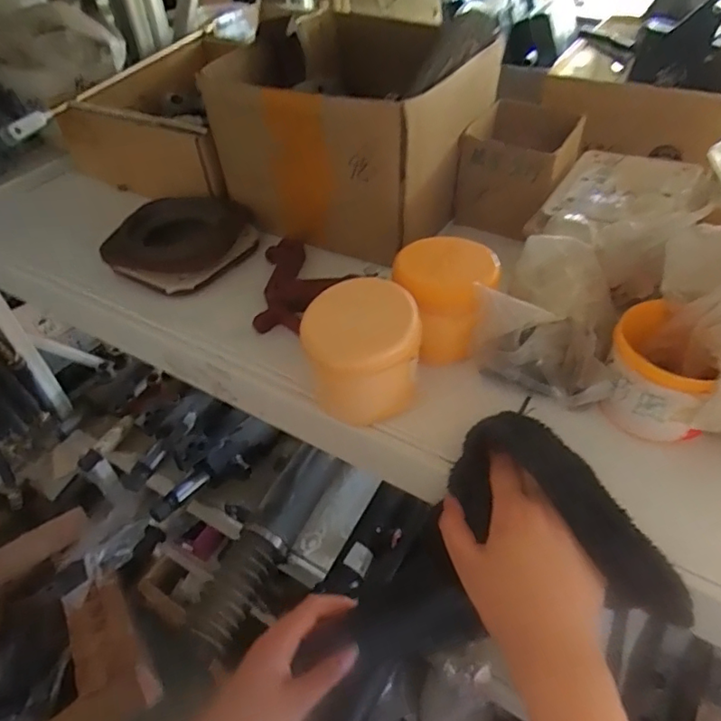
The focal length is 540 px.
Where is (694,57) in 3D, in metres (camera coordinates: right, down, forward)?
(0.336, -0.305, 0.531)

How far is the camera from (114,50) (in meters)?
0.71

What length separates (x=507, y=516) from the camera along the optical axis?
335 millimetres

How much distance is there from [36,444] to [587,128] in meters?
0.89

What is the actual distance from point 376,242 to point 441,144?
11.2 cm

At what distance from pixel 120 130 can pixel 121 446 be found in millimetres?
472

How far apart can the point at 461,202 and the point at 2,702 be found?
4.039 ft

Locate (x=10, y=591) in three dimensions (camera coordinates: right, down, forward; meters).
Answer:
(-0.796, 0.524, 1.240)

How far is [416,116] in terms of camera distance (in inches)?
17.86

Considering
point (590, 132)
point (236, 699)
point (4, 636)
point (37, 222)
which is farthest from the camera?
point (4, 636)

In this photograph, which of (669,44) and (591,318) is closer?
(591,318)

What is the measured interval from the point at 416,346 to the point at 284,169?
263 millimetres

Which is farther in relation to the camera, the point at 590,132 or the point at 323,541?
the point at 323,541

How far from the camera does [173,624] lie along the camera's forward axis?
1.17m

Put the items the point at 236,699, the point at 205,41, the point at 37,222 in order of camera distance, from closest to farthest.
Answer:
the point at 236,699 < the point at 37,222 < the point at 205,41

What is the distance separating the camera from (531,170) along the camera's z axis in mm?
520

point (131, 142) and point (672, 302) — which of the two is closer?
point (672, 302)

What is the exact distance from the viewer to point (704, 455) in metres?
0.37

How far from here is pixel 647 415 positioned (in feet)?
1.22

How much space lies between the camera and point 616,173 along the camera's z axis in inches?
20.15

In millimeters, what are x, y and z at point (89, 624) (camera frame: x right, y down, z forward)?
(-584, 570, 1178)

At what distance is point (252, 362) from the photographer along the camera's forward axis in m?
0.47

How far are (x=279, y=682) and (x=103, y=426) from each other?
2.064 ft
